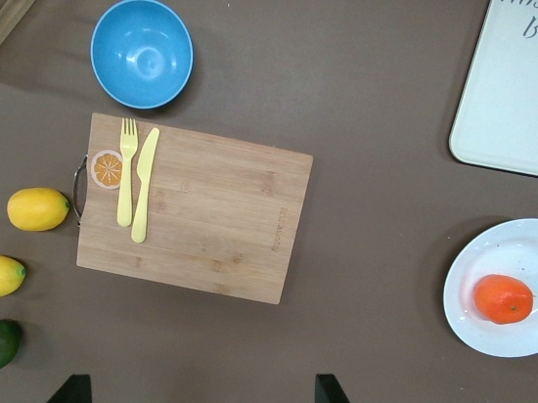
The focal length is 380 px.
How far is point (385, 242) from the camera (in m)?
0.593
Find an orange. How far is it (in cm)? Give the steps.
Location: (504, 298)
Edges: (503, 275), (503, 323)
Apparent size = 323 - 275 = 48 px
Physical size ≈ 7.2 cm
Depth = focal length · physical size / apparent size = 380 · 7.2 / 48 = 57.0 cm
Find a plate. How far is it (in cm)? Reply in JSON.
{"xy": [504, 249], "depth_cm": 58.8}
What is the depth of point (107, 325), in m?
0.633
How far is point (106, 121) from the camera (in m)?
0.551
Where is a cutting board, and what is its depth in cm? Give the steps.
Location: (226, 196)
Edges: (87, 189), (295, 230)
Apparent size = √((295 - 87)² + (230 - 189)²) = 212 px
Physical size ≈ 32.2 cm
Depth = focal length · physical size / apparent size = 380 · 32.2 / 212 = 57.7 cm
